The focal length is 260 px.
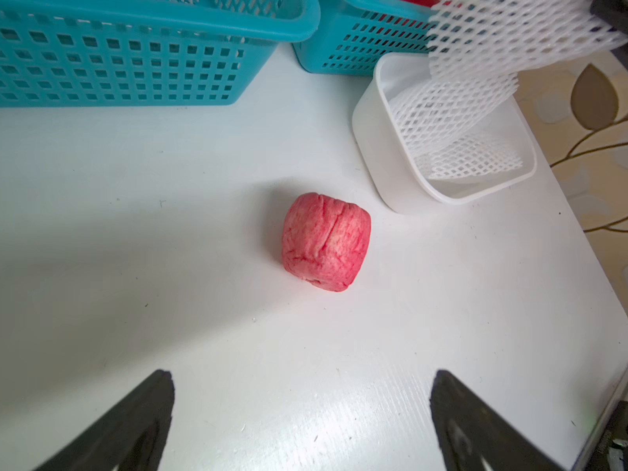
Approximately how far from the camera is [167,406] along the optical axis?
0.090m

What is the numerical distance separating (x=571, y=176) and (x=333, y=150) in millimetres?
566

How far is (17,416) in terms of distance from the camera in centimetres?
13.6

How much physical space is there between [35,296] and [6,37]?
13.1 centimetres

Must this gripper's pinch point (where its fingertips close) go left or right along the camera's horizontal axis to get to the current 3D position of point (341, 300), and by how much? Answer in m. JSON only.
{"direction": "right", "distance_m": 0.029}

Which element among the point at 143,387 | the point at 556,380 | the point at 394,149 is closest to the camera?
the point at 143,387

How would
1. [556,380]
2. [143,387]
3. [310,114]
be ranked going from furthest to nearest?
[556,380] > [310,114] > [143,387]

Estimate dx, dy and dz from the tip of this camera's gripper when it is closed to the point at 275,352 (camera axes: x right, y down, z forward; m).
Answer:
(-0.026, 0.036, 0.110)

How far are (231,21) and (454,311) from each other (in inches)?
12.66

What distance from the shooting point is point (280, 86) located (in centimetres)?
28.0

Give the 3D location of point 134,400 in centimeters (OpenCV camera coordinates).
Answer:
(-5.3, 4.6, 7.5)

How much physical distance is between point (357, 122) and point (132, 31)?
21.3 cm

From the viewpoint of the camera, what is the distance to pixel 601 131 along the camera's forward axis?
1.667 ft

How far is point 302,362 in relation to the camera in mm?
213

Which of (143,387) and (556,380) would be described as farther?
(556,380)

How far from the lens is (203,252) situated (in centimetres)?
20.1

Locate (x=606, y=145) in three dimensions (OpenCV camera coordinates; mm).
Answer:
(536, -156, 507)

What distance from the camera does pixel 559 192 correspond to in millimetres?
511

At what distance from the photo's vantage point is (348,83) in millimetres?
330

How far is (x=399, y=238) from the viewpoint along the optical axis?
0.973 ft

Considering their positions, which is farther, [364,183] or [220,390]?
[364,183]

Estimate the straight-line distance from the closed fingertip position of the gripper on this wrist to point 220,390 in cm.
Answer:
11.9

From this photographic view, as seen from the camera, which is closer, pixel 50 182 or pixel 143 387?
pixel 143 387

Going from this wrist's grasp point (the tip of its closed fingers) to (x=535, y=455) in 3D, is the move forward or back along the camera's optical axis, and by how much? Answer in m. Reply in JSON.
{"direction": "back", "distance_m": 0.033}

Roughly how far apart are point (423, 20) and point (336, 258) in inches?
8.94

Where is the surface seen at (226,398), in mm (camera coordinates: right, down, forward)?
(-62, 107, 183)

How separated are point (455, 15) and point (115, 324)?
346 millimetres
